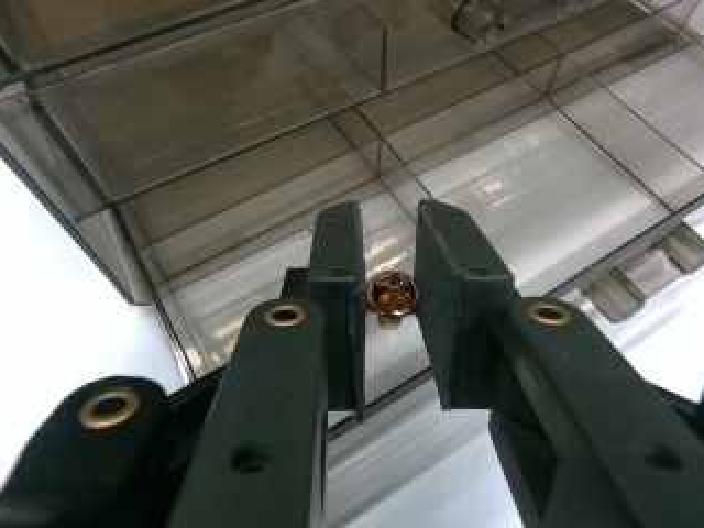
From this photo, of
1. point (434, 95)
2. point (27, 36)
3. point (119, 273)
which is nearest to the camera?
point (27, 36)

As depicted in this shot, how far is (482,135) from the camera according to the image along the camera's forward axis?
0.544 ft

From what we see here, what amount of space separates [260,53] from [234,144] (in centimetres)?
2.3

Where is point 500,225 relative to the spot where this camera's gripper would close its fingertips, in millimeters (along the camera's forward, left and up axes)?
(36, -36, 14)

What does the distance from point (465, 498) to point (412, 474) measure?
1.3 cm

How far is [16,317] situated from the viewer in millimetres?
139

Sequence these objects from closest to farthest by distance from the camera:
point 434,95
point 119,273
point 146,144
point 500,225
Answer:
point 146,144, point 119,273, point 500,225, point 434,95

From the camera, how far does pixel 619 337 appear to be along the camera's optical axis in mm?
130

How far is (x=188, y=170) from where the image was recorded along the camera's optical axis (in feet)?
0.367

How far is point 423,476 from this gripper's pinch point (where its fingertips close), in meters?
0.049

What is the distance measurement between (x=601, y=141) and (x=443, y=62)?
0.073 meters

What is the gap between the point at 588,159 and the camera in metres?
0.161

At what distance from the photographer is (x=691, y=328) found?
0.130 m

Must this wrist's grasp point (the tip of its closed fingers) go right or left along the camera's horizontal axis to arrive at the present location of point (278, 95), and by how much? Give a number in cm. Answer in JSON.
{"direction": "left", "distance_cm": 2.7}

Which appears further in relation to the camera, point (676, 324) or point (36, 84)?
point (676, 324)

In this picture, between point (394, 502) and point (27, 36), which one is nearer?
point (27, 36)

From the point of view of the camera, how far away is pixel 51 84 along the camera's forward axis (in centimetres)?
8.2

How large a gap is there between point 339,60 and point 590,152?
0.327 feet

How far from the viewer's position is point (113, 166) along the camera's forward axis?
101 millimetres

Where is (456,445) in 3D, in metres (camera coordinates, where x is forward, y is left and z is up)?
(0.116, -0.026, -0.044)

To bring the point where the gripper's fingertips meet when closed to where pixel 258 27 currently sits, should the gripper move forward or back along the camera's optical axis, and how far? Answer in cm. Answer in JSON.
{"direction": "back", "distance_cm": 1.8}

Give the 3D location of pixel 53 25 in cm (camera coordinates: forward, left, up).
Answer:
(7.6, 4.8, 3.8)

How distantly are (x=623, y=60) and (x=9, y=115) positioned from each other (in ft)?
0.661

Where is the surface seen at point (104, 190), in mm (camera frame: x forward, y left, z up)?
(104, 54, 16)

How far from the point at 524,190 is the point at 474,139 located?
2.6cm

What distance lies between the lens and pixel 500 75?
6.96 inches
